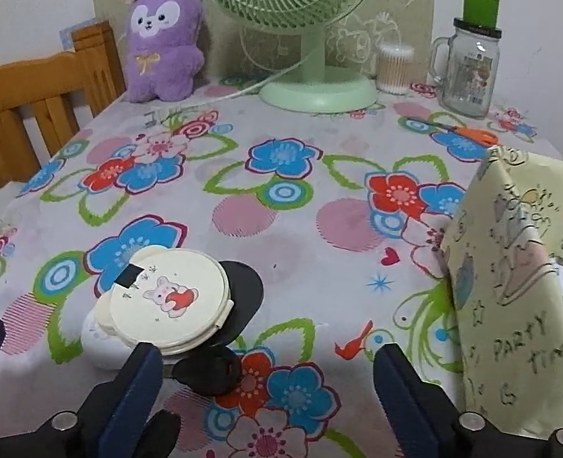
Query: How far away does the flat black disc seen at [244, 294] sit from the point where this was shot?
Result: The flat black disc seen at [244, 294] appears at a camera distance of 8.9 in.
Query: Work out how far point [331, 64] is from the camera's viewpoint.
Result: The camera sees point [331, 64] at a depth of 22.4 in.
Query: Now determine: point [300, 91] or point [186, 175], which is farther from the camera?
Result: Of point [300, 91] and point [186, 175], the one farther from the camera is point [300, 91].
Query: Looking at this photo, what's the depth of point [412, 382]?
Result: Seen from the camera, point [412, 382] lies at a depth of 3.4 in.
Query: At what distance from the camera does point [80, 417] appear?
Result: Seen from the camera, point [80, 417] lies at a depth of 2.7 in.
